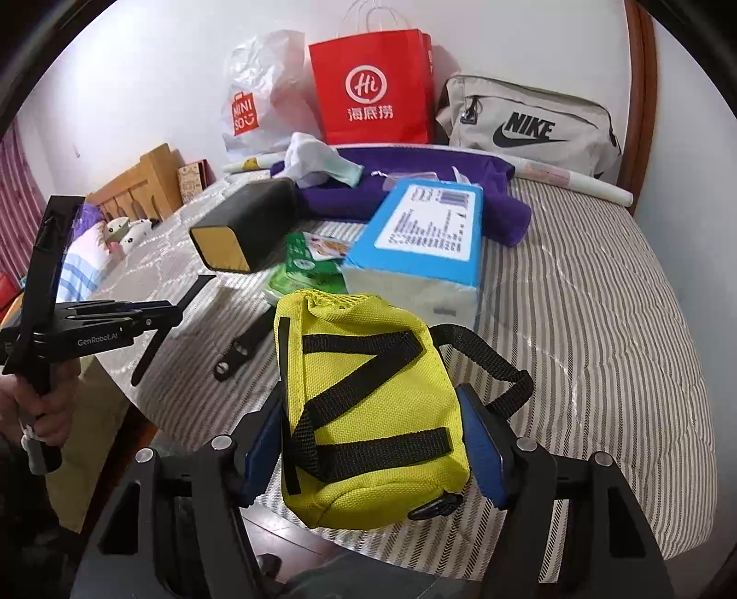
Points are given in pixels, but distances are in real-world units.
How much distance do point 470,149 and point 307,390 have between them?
1.577ft

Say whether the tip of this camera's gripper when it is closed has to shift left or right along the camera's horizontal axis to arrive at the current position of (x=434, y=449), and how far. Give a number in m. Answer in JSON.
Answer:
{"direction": "right", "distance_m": 0.021}

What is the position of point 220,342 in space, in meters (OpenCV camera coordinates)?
(-0.137, 0.026, 0.225)

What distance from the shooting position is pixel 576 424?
5.74 inches

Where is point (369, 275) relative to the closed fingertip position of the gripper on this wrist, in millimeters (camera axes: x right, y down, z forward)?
(-4, -61, 50)

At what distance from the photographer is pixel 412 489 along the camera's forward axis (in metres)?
0.083

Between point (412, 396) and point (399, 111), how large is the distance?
55.0 cm

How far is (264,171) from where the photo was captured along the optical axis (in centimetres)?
55.0

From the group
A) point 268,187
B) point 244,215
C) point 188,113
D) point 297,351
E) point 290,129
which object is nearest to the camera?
point 297,351

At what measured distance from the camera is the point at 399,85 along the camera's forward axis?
41.0cm

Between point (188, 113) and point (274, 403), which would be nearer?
point (274, 403)

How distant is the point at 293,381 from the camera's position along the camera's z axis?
10.5 cm

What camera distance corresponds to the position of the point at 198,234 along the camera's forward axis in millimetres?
262

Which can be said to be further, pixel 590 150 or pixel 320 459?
pixel 590 150

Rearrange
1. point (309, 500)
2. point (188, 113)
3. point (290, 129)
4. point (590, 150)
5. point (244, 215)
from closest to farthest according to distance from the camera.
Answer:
point (309, 500) → point (244, 215) → point (590, 150) → point (290, 129) → point (188, 113)

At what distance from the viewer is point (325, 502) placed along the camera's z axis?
0.264 ft

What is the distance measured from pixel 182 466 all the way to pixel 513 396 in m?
0.117

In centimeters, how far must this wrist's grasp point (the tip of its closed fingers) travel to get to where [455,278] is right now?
8.2

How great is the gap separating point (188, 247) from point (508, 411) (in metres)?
0.448

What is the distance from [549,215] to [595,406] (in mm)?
278

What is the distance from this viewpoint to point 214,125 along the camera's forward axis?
0.666 meters

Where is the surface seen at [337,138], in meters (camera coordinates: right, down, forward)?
(-0.080, -0.385, 0.534)

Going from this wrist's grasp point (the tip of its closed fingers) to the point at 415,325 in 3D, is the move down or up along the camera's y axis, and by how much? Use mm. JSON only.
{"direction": "up", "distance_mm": 31}

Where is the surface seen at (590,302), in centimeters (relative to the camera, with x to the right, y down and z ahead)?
(20.8, -1.0, 21.4)

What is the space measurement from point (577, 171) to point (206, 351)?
1.997 feet

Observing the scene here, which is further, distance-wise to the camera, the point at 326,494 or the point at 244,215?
the point at 244,215

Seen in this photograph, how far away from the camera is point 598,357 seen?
0.175 metres
